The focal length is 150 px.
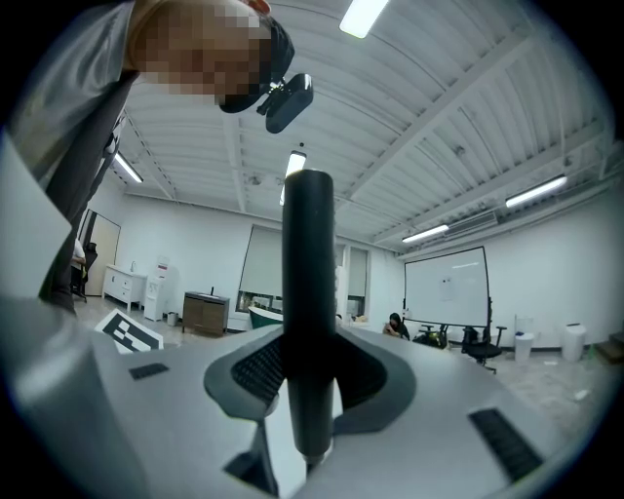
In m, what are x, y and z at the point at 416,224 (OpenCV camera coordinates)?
(2.150, -0.544, 2.709)

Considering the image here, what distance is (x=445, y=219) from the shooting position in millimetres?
2585

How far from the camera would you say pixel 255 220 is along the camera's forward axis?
10.911 feet

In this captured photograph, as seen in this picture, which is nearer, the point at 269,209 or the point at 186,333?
the point at 186,333

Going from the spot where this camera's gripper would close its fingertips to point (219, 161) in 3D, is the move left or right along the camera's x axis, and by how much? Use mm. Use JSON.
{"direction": "left", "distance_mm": 1469}

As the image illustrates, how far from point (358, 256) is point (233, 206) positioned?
3.478 m

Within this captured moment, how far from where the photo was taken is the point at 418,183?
1910mm

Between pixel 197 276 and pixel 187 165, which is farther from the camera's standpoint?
pixel 197 276

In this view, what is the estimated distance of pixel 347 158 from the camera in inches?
69.36

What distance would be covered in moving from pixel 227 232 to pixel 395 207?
3.573 meters

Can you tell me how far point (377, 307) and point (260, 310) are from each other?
10.130ft

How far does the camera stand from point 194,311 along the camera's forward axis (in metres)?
2.018

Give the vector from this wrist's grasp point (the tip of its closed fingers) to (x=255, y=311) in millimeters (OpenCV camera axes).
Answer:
(-1036, 1037, 2319)

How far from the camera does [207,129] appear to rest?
1307 mm

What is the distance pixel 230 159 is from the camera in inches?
63.73

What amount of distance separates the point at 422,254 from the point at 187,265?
5850 millimetres

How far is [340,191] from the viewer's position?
2.454 meters

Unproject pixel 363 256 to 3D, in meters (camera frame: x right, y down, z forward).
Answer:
(1.434, 0.186, 4.199)

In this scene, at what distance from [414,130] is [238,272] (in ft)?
12.149

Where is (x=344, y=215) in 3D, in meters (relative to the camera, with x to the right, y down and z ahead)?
(0.673, -0.769, 3.182)

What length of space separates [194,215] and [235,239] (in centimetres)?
114.7

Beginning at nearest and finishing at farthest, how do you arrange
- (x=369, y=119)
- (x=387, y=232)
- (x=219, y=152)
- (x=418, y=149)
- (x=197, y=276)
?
(x=369, y=119) < (x=418, y=149) < (x=219, y=152) < (x=197, y=276) < (x=387, y=232)

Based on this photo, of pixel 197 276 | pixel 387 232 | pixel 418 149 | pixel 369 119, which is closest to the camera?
pixel 369 119

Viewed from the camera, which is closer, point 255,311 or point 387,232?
point 255,311

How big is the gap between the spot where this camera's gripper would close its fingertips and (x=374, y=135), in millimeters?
2000

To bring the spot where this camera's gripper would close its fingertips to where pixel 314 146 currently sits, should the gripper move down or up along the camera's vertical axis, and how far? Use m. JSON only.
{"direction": "up", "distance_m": 1.368}

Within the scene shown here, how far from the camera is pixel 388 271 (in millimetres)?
4207
